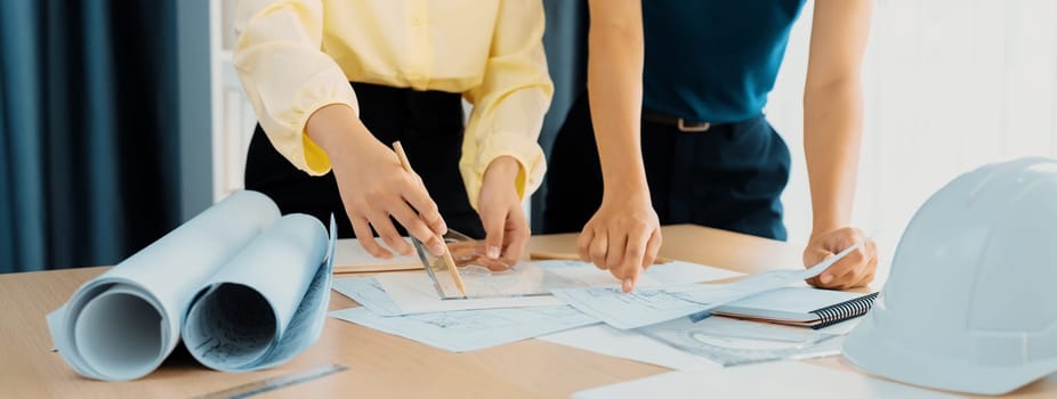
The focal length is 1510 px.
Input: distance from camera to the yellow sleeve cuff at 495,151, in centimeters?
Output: 199.7 cm from the camera.
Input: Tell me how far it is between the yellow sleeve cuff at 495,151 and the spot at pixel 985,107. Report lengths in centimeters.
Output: 130.8 cm or so.
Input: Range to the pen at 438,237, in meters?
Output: 1.655 m.
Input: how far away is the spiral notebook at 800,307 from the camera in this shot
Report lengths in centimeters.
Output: That's 159.1 cm.
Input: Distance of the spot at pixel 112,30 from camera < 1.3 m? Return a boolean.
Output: false
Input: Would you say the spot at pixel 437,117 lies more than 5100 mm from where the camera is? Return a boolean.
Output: false
